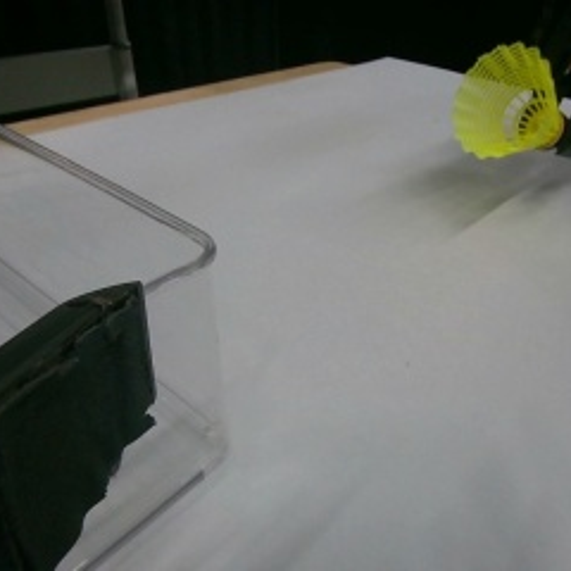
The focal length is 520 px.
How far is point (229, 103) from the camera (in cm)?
48.5
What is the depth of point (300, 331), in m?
0.226
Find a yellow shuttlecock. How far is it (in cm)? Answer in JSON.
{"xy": [505, 110], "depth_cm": 30.6}
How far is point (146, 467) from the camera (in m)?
0.143
